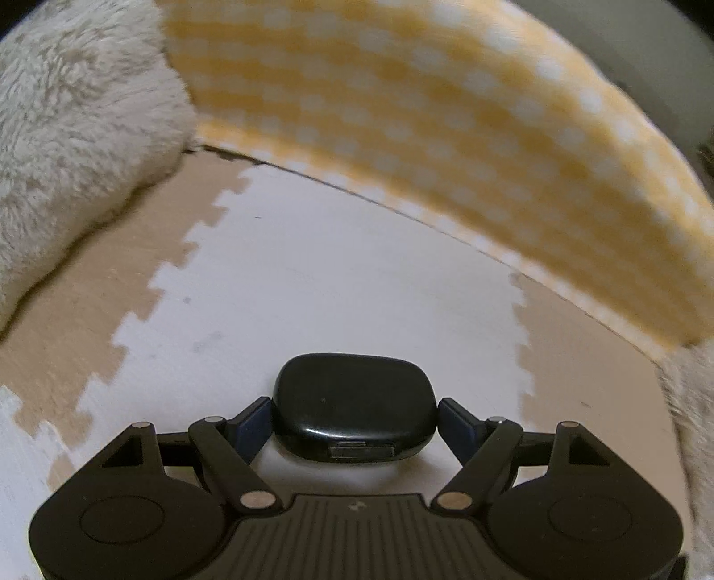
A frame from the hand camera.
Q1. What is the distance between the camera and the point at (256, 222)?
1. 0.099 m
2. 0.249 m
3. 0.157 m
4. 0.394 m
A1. 2

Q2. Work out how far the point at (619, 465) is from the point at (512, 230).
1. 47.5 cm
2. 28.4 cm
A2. 2

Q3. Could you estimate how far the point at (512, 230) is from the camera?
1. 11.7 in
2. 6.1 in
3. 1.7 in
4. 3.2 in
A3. 1

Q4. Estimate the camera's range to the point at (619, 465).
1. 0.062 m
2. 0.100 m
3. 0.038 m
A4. 1

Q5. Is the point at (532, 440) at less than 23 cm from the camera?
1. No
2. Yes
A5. 2

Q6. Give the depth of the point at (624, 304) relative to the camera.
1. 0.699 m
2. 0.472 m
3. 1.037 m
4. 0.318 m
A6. 4

